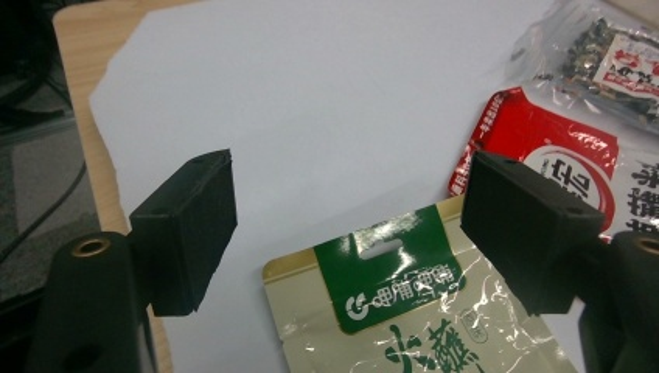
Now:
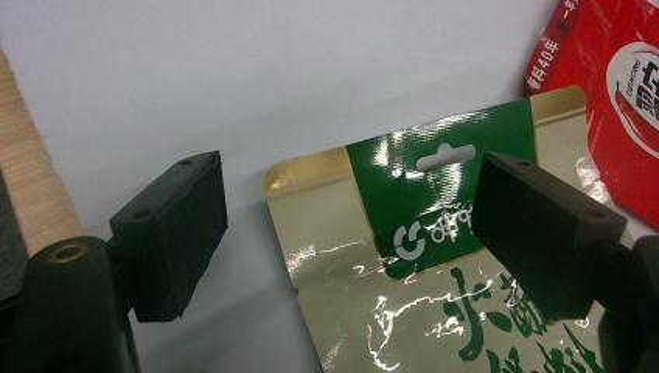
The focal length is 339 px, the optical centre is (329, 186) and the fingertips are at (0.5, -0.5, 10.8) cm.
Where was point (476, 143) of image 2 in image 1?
[402, 237]
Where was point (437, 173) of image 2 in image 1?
[376, 259]
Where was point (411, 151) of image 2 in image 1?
[357, 246]
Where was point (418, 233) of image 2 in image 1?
[363, 301]
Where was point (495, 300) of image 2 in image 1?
[424, 348]
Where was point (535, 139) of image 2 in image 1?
[445, 231]
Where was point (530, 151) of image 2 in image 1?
[444, 239]
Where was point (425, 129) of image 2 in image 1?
[367, 230]
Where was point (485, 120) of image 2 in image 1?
[409, 220]
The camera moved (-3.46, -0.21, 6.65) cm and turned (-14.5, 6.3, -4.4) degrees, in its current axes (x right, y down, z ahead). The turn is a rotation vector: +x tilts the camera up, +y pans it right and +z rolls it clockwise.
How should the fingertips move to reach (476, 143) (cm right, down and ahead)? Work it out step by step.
Same point in image 1: (402, 237)
Lens distortion: small
Corrected for the turn = (402, 237) rotated by (14.5, -6.3, 4.4) degrees = (362, 154)
Shift in x = 362 - 476 = -114 px
Pixels from centre = 362 - 329 = 33 px
Depth = (focal length × move right - pixels from centre × move ahead) / shift = (339 × (-3.46) - 33 × 6.65) / (-114) = (-1172.94 - 219.45) / (-114) = -1392.39 / (-114) = 12.2 cm
Right of the camera = (x - centre x) × depth / focal length = (476 - 329) × 12.2 / 339 = 5.3 cm
Down from the camera = (y - centre y) × depth / focal length = (143 - 186) × 12.2 / 339 = -1.5 cm
From the fingertips = (right, down, depth) - fingertips = (5.3, -1.5, 12.2) - (0.5, -0.5, 10.8) = (4.8, -1.0, 1.4) cm
Between the fingers? no
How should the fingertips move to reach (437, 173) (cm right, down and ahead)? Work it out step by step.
Same point in image 1: (376, 259)
Lens distortion: small
Corrected for the turn = (376, 259) rotated by (14.5, -6.3, 4.4) degrees = (335, 174)
Shift in x = 335 - 437 = -102 px
Pixels from centre = 335 - 329 = 6 px
Depth = (focal length × move right - pixels from centre × move ahead) / shift = (339 × (-3.46) - 6 × 6.65) / (-102) = (-1172.94 - 39.9) / (-102) = -1212.84 / (-102) = 11.9 cm
Right of the camera = (x - centre x) × depth / focal length = (437 - 329) × 11.9 / 339 = 3.8 cm
Down from the camera = (y - centre y) × depth / focal length = (173 - 186) × 11.9 / 339 = -0.5 cm
From the fingertips = (right, down, depth) - fingertips = (3.8, -0.5, 11.9) - (0.5, -0.5, 10.8) = (3.3, 0.0, 1.1) cm
Between the fingers? maybe
